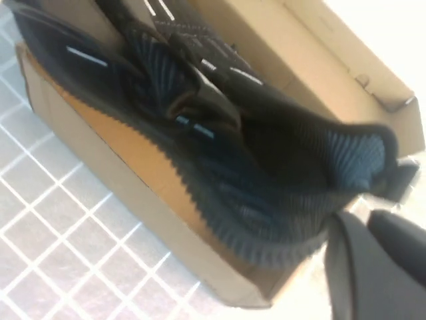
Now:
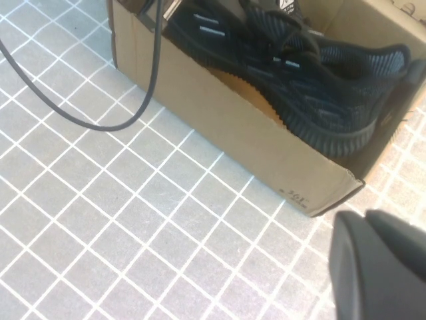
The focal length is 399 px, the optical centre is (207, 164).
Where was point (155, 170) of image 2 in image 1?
[60, 238]
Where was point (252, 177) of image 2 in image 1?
[168, 253]
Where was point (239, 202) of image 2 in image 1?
[149, 282]
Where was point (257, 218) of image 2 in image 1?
[167, 302]
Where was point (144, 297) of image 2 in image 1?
out of view
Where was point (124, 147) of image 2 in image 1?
[26, 207]
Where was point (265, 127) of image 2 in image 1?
[178, 226]
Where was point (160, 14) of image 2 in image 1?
moved
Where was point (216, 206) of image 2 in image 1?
[124, 285]
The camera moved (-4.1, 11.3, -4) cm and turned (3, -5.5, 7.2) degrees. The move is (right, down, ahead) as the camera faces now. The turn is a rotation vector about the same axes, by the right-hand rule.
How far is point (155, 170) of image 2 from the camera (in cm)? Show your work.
Match in image 1: (60, 238)
Lens distortion: small
With the camera's turn undone = (60, 238) rotated by (-3, 5.5, -7.2) degrees = (112, 273)
Parallax in y = 273 - 170 = 103 px
Pixels from centre = 273 - 164 = 109 px
Depth = (focal length · move down - pixels from centre · move ahead) / parallax = (399 · 11.3 - 109 · (-4)) / 103 = (4508.7 - (-436)) / 103 = 4944.7 / 103 = 48.0 cm
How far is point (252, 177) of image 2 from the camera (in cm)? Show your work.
Match in image 1: (168, 253)
Lens distortion: small
With the camera's turn undone = (168, 253) rotated by (-3, 5.5, -7.2) degrees = (219, 277)
Parallax in y = 277 - 177 = 100 px
Pixels from centre = 277 - 164 = 113 px
Depth = (focal length · move down - pixels from centre · move ahead) / parallax = (399 · 11.3 - 113 · (-4)) / 100 = (4508.7 - (-452)) / 100 = 4960.7 / 100 = 49.6 cm
